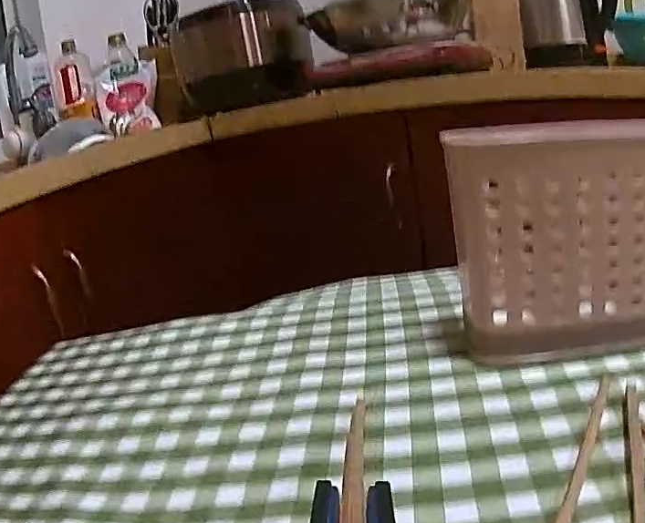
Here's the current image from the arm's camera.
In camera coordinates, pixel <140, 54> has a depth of 125 cm.
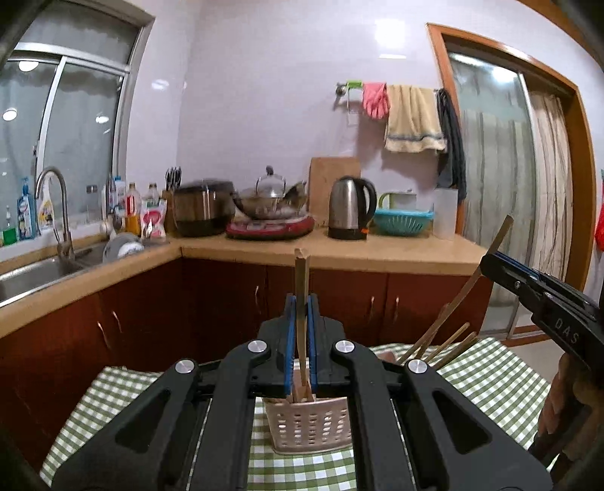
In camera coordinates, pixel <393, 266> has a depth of 60 cm.
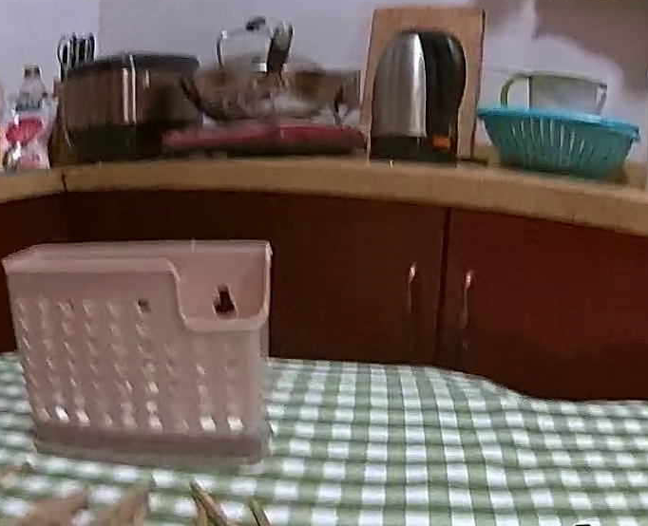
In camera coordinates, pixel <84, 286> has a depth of 36 cm.
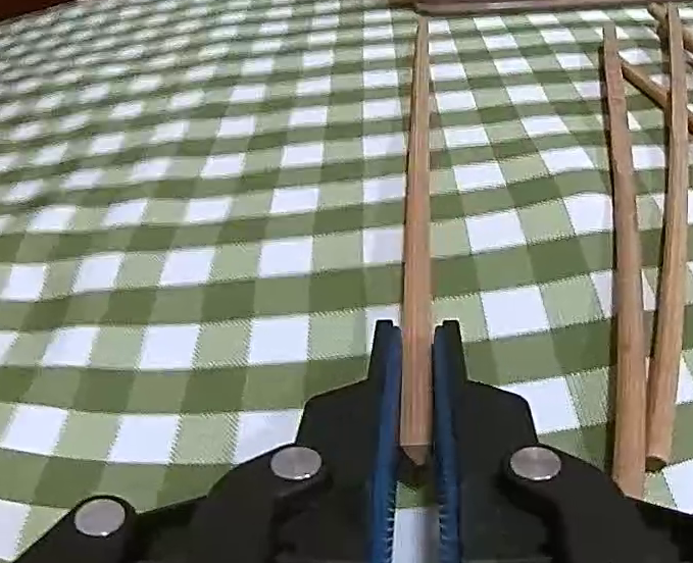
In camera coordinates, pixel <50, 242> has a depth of 20 cm.
